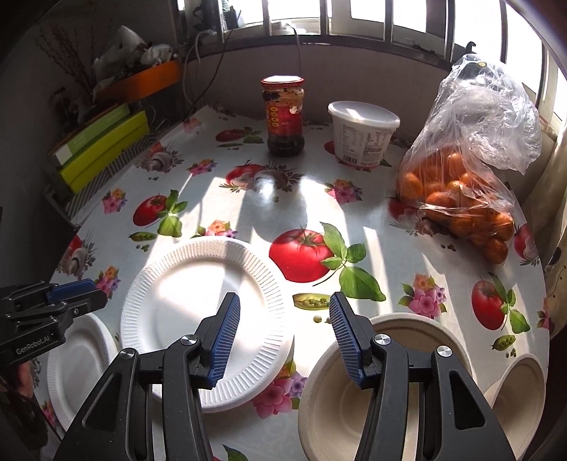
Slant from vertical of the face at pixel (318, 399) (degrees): 32
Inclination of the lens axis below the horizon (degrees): 49
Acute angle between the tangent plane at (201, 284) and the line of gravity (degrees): 86
